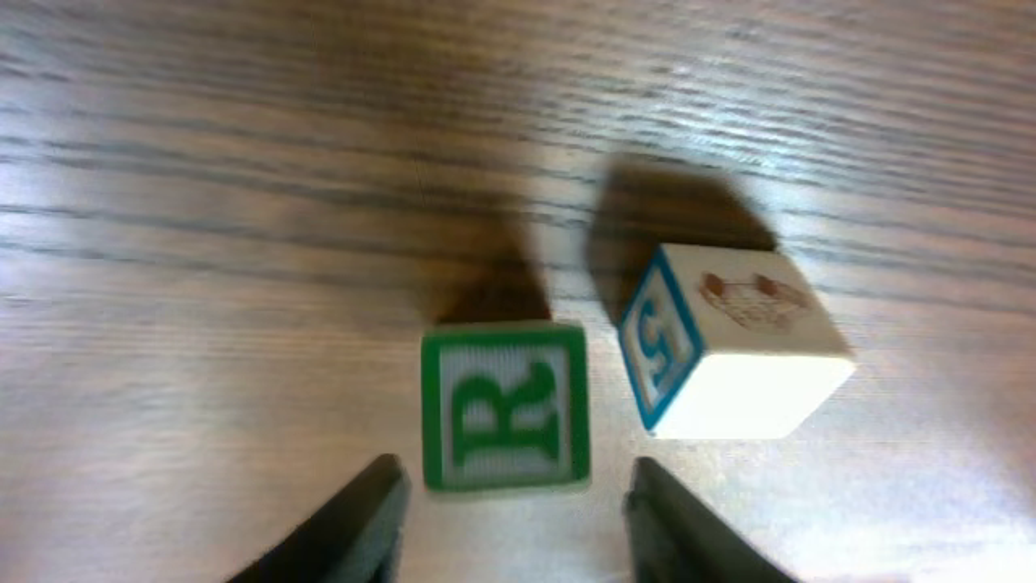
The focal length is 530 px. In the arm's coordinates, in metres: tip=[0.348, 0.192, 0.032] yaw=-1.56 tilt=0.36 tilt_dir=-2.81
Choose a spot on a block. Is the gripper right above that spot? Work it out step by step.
Block: at (735, 350)
Where the gripper would land: (512, 481)
Offset right in the picture ≈ 0.038 m
Offset up in the picture ≈ 0.022 m
Picture right, in the arm's axes = (cos(yaw), sin(yaw)) = (cos(-1.56), sin(-1.56)) = (0.011, -1.000)
Picture up, in the arm's axes = (-sin(yaw), cos(yaw)) = (1.000, 0.011)
Move = offset right × picture right + offset up × picture up = 0.038 × (0.011, -1.000) + 0.022 × (1.000, 0.011) = (0.022, -0.038) m
Goal = tip + move = (0.348, 0.192) + (0.022, -0.038) = (0.370, 0.154) m
Length of the move = √(0.022² + (-0.038)²) = 0.044 m
Lined up (within 0.02 m)? 0.044 ≥ 0.02, so no
